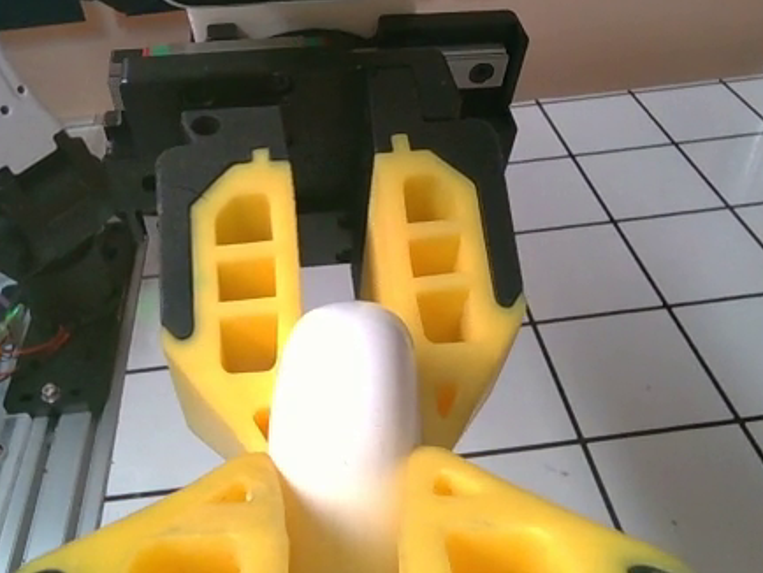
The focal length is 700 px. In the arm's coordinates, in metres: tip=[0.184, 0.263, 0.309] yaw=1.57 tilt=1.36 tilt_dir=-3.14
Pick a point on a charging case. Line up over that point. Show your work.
Charging case: at (343, 417)
Spot straight below the gripper: (340, 495)
Error right in the picture ≈ 0.001 m
Error up in the picture ≈ 0.002 m
Picture right, in the arm's axes = (cos(yaw), sin(yaw)) = (cos(1.57), sin(1.57)) = (0.001, 1.000)
Picture up, in the arm's axes = (-sin(yaw), cos(yaw)) = (-1.000, 0.001)
Move = error right × picture right + error up × picture up = 0.001 × (0.001, 1.000) + 0.002 × (-1.000, 0.001) = (-0.002, 0.001) m
Goal = tip + move = (0.184, 0.263) + (-0.002, 0.001) = (0.182, 0.264) m
Distance to move = √((-0.002)² + 0.001²) = 0.002 m
Lined up to begin with (within 0.02 m)? 0.002 < 0.02, so yes
